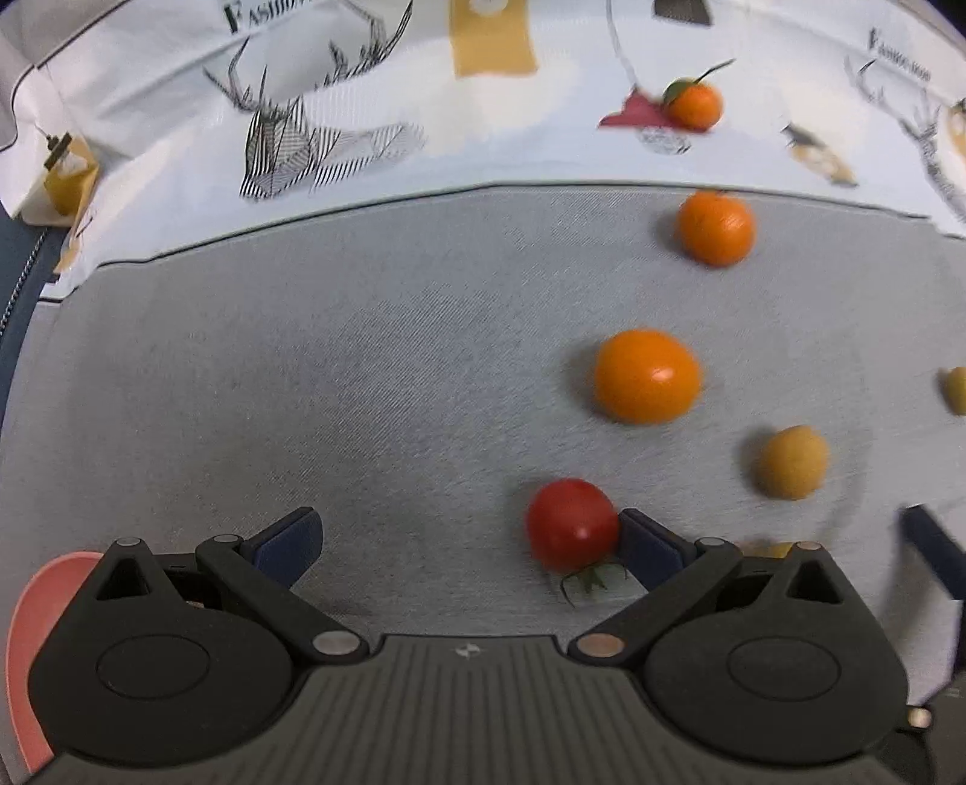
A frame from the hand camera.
What is the true 3D distance from the orange fruit at (645, 374) to the red tomato at (572, 522)?
(A) 22 millimeters
(B) 36 millimeters
(C) 56 millimeters

(C)

For a two-finger grasp, how wide is the red tomato?
(A) 65 millimeters
(B) 30 millimeters

(B)

Along the viewing direction, how far away is the orange fruit at (645, 374)?
(A) 147 millimeters
(B) 255 millimeters
(C) 84 millimeters

(A)

